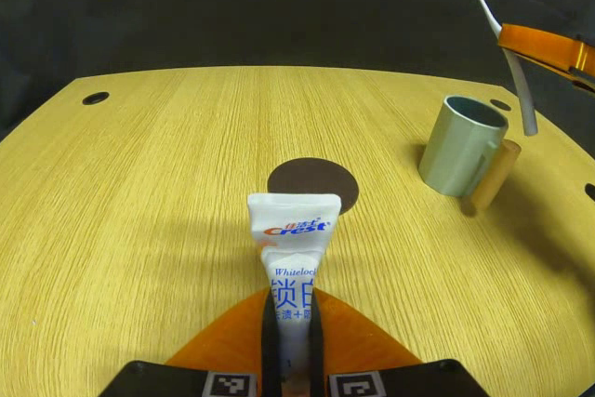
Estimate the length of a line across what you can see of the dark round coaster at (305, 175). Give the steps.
Physical span ≈ 8.7 cm
Edge pixels: (274, 169), (358, 193)
Apparent span = √((358 − 274)² + (193 − 169)²) = 87 px
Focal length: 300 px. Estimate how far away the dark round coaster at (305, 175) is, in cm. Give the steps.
Depth = focal length × physical span / apparent span = 300 × 8.7 / 87 = 30.0 cm
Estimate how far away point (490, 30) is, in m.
0.580
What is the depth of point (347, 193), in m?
0.273
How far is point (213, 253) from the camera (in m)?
0.210
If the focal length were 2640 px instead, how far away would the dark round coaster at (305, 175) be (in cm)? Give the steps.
Depth = focal length × physical span / apparent span = 2640 × 8.7 / 87 = 264.0 cm
